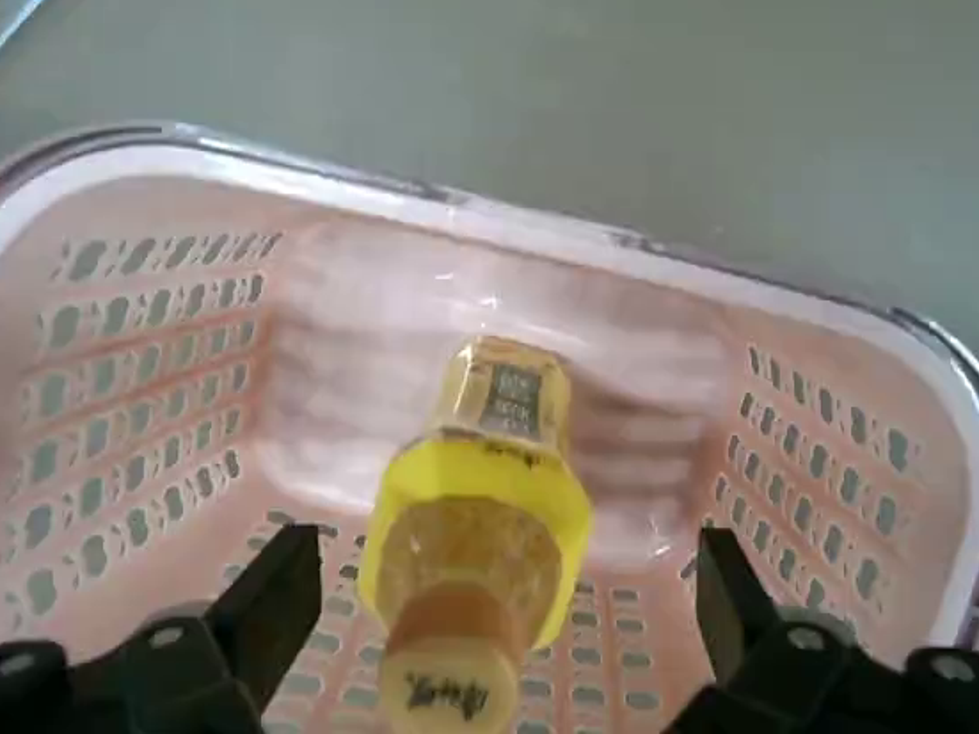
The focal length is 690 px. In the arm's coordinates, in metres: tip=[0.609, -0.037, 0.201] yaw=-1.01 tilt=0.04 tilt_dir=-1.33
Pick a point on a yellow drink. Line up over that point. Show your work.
Yellow drink: pixel (475, 530)
Spot straight below the gripper: (514, 501)
Gap right in the image ≈ -0.010 m
Gap up in the image ≈ -0.004 m
Image right, in the arm's axes = (cos(yaw), sin(yaw)) = (cos(-1.01), sin(-1.01)) = (0.532, -0.847)
Image up, in the arm's axes = (-sin(yaw), cos(yaw)) = (0.847, 0.532)
Move = gap right × image right + gap up × image up = -0.010 × (0.532, -0.847) + (-0.004) × (0.847, 0.532) = (-0.009, 0.006) m
New position = tip + move = (0.609, -0.037) + (-0.009, 0.006) = (0.600, -0.031) m
Distance to move = √((-0.009)² + 0.006²) = 0.011 m
Lined up before the move (within 0.02 m)? 0.011 < 0.02, so yes
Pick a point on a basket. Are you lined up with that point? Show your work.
Basket: pixel (866, 397)
Spot straight below the gripper: (514, 501)
Gap right in the image ≈ 0.113 m
Gap up in the image ≈ 0.016 m
Image right, in the arm's axes = (cos(yaw), sin(yaw)) = (cos(-1.01), sin(-1.01)) = (0.532, -0.847)
Image up, in the arm's axes = (-sin(yaw), cos(yaw)) = (0.847, 0.532)
Move = gap right × image right + gap up × image up = 0.113 × (0.532, -0.847) + 0.016 × (0.847, 0.532) = (0.074, -0.087) m
New position = tip + move = (0.609, -0.037) + (0.074, -0.087) = (0.683, -0.124) m
Distance to move = √(0.074² + (-0.087)²) = 0.114 m
Lined up (within 0.02 m)? 0.114 ≥ 0.02, so no
